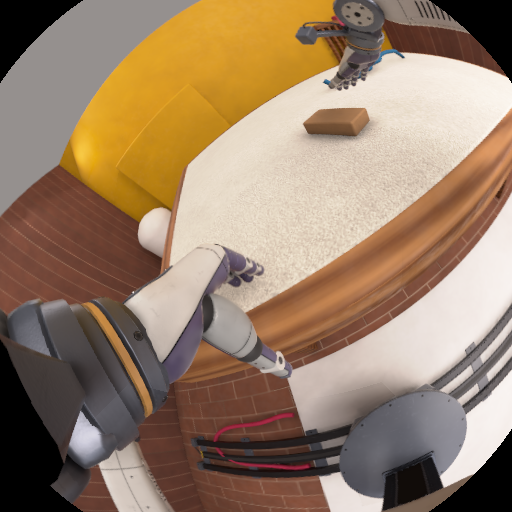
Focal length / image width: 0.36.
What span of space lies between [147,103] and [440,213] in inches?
80.13

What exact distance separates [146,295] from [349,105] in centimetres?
59.8

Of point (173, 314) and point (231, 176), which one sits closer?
point (173, 314)

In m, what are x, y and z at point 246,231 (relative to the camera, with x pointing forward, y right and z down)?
(0.331, -0.017, -0.044)

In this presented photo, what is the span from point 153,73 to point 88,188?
4.597 feet

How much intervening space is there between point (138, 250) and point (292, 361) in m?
1.830

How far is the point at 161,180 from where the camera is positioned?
158.5 centimetres

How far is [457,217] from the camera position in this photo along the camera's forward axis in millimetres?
125

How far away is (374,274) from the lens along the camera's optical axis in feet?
0.568

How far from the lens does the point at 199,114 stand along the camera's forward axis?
1.236 meters

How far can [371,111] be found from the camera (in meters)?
0.287

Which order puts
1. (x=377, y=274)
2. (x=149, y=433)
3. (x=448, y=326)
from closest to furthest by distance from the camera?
(x=377, y=274) → (x=448, y=326) → (x=149, y=433)

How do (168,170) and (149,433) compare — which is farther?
(168,170)

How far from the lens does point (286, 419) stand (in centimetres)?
68.0

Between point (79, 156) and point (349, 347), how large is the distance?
2.771 metres

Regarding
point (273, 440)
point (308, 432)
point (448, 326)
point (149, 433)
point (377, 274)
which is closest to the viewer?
point (377, 274)

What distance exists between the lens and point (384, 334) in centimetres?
64.1

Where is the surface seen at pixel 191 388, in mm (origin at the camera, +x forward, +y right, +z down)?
(1102, -488, 1003)

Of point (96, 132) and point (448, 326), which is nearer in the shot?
point (448, 326)

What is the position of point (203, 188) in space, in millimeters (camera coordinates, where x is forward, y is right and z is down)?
(590, -179, -230)

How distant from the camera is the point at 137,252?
1.725 meters

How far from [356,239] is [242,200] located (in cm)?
26.3

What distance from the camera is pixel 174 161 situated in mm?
1491
